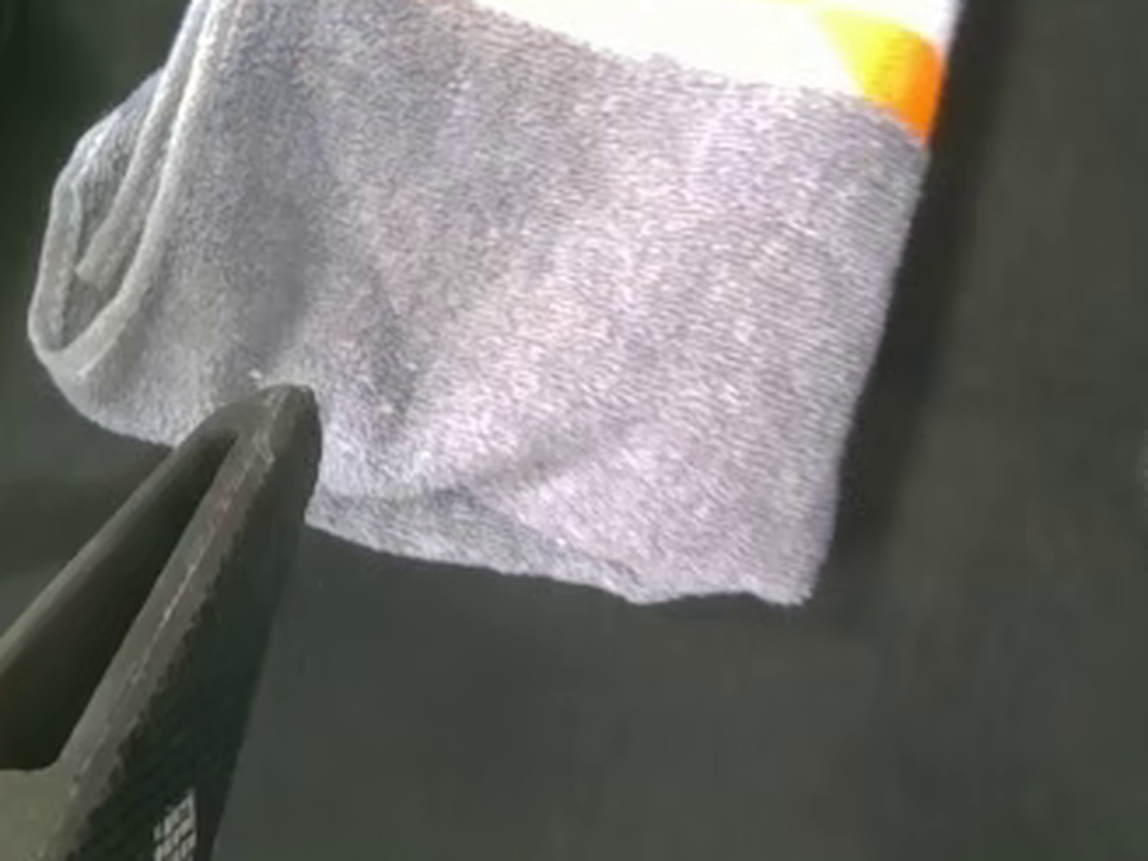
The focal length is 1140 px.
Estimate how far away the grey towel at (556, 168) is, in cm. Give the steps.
Real size ≈ 16.0 cm
Endpoints: (149, 80), (905, 245)
Apparent size = √((905 - 149)² + (245 - 80)²) = 774 px
Distance = focal length · real size / apparent size = 1140 · 16.0 / 774 = 23.6 cm
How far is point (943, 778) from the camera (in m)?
0.260
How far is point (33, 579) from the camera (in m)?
0.314
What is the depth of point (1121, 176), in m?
0.254
